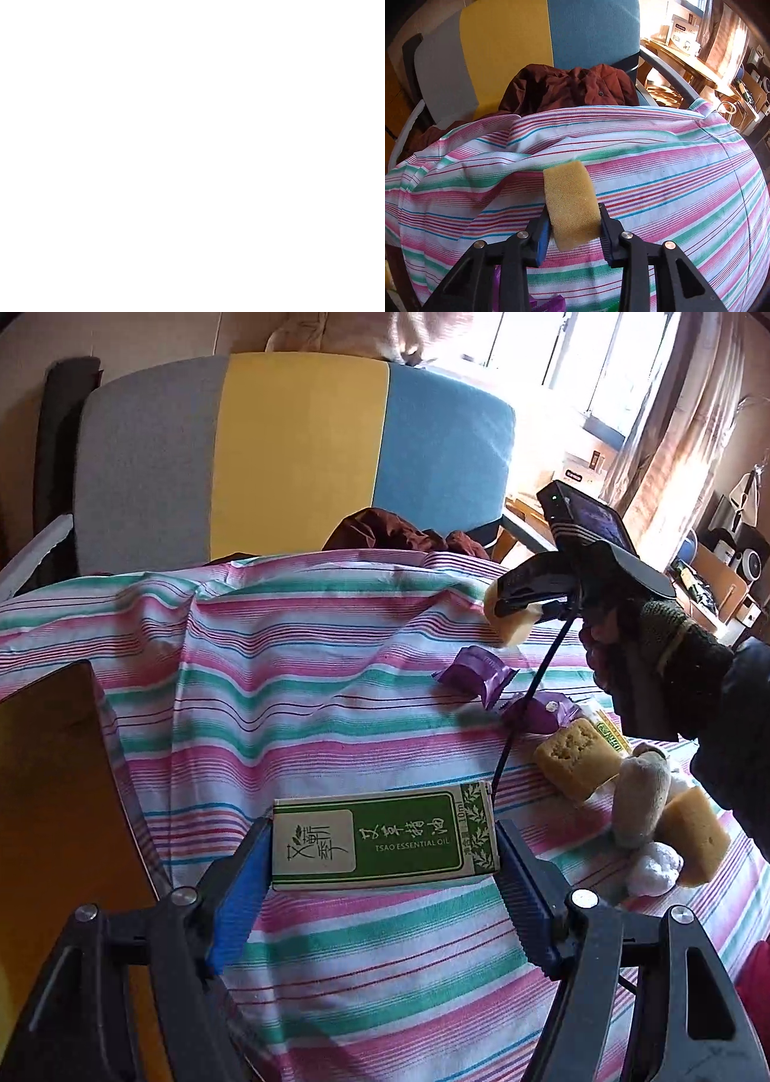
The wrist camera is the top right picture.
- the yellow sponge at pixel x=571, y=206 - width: 0.035 meters
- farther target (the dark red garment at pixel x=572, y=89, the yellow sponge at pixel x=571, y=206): the dark red garment
